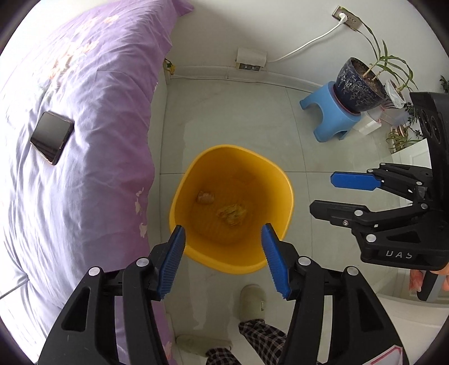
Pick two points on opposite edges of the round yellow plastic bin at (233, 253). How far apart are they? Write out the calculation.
Physical size ≈ 22.5 cm
Opposite edges: (204, 266), (259, 154)
Apparent size = √((259 - 204)² + (266 - 154)²) = 125 px
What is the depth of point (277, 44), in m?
0.569
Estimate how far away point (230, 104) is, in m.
0.776
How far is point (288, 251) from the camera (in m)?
0.086
